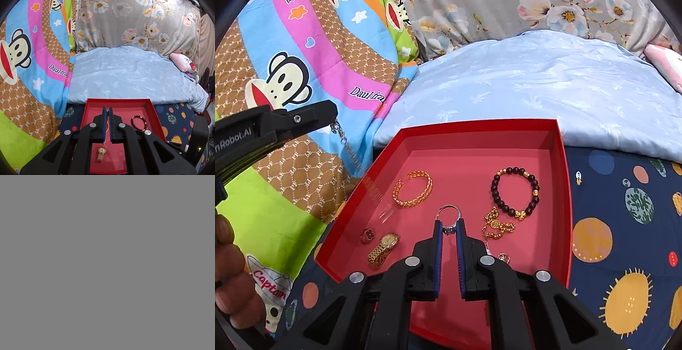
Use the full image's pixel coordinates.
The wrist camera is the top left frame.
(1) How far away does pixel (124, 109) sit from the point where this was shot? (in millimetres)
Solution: Estimated at 313 millimetres.
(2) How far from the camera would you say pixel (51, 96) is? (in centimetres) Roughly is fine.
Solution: Roughly 25 centimetres from the viewpoint.
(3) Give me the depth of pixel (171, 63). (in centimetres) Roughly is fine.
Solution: Estimated at 80 centimetres.
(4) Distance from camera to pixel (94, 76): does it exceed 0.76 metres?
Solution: No.
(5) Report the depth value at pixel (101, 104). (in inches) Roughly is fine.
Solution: Maybe 12 inches.
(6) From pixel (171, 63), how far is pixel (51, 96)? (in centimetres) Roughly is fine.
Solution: 122 centimetres
